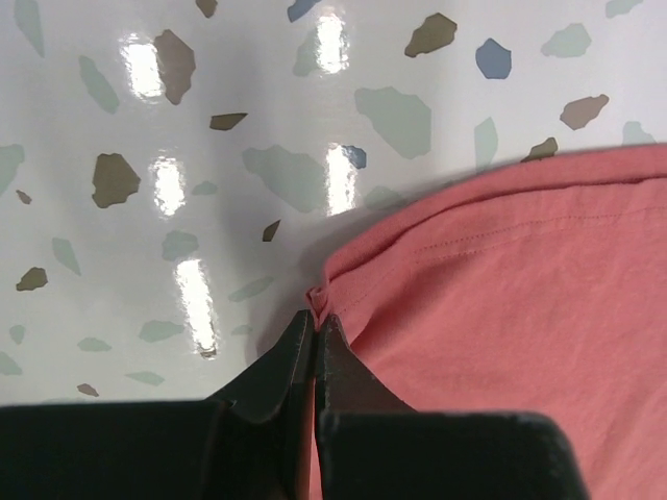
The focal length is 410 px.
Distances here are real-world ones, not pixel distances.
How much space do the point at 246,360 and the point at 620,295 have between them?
0.614 ft

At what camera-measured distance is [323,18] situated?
12.9 centimetres

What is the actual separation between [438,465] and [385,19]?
139 mm

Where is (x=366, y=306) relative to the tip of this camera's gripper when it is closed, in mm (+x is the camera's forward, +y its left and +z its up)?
(23, -19, 2)

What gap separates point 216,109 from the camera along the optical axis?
0.134m

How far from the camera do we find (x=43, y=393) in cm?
16.4

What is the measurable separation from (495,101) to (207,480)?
0.157m

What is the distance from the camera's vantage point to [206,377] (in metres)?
0.177

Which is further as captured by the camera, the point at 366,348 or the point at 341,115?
the point at 366,348

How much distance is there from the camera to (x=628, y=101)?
163 millimetres

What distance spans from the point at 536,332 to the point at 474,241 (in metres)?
0.067

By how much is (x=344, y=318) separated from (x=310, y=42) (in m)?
0.103

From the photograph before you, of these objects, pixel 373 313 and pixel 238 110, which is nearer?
pixel 238 110

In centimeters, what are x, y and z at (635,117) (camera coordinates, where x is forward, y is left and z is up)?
(16.6, -12.2, 5.6)

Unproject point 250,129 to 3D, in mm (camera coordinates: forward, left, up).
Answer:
(139, 31, 42)

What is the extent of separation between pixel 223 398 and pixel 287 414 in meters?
0.019

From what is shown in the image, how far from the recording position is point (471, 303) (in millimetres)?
184

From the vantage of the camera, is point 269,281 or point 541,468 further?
point 269,281

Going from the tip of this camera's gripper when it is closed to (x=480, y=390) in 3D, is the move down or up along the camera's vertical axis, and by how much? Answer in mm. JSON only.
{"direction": "down", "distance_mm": 45}

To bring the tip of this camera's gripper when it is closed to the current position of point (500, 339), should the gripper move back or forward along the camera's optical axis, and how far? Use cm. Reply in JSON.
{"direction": "forward", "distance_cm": 4.9}

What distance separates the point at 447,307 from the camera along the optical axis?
0.591 ft

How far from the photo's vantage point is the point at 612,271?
19.6cm

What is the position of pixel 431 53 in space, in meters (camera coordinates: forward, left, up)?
(0.140, -0.032, 0.070)

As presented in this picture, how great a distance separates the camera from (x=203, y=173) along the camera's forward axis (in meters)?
0.141

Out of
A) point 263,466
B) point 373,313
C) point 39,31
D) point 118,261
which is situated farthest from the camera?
point 373,313

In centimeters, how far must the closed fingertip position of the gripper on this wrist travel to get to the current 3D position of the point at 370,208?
4.8

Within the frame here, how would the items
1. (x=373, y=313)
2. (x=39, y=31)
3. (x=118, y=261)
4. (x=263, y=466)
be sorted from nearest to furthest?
(x=263, y=466) → (x=39, y=31) → (x=118, y=261) → (x=373, y=313)
